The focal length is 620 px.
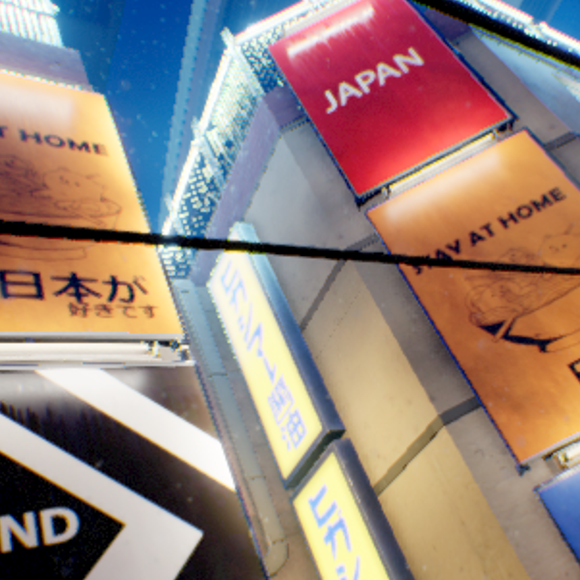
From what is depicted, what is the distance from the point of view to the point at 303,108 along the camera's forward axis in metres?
10.8

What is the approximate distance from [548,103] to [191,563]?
854 cm

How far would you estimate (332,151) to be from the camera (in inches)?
394

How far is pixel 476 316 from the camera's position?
7576 mm

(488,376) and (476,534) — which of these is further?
(488,376)

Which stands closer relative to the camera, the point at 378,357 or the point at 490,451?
the point at 490,451

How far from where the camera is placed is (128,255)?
22.8 feet

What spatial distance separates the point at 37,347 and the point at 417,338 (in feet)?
14.7

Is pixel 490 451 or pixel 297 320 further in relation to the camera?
pixel 297 320

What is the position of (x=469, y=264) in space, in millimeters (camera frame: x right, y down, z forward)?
(819, -108, 2724)

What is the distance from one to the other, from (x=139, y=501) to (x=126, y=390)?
3.59 ft

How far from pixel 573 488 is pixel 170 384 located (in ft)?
14.1

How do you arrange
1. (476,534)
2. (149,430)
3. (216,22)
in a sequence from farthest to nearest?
(216,22)
(476,534)
(149,430)

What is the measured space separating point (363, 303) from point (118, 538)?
16.3ft

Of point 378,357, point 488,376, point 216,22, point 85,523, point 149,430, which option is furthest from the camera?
point 216,22

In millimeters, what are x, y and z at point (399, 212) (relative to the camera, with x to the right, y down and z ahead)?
(1624, -1085, 8895)

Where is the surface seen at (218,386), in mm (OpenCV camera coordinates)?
(-1184, 1721, 10919)

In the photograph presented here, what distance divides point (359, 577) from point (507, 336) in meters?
3.81

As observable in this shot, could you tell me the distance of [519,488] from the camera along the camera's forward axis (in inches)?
255

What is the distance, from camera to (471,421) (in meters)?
7.09

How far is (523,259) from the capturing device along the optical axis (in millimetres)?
7789

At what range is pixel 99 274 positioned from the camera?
21.5ft

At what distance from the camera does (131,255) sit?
6957 millimetres
